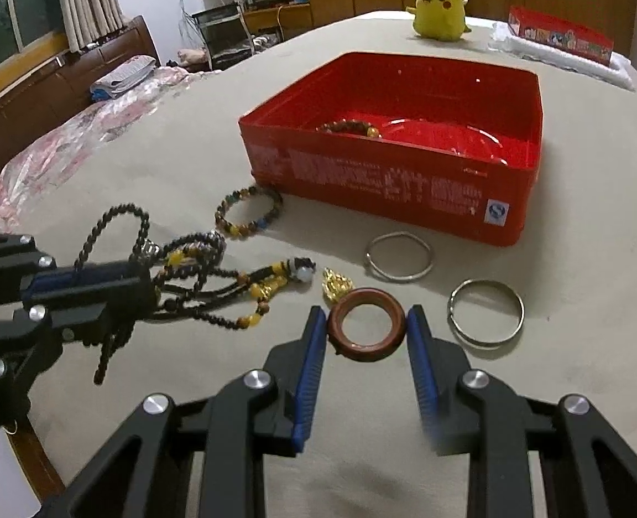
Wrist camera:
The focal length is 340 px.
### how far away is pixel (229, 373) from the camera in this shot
7.6 inches.

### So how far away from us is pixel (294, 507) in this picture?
5.3 inches.

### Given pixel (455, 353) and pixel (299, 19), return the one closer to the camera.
Pixel (455, 353).

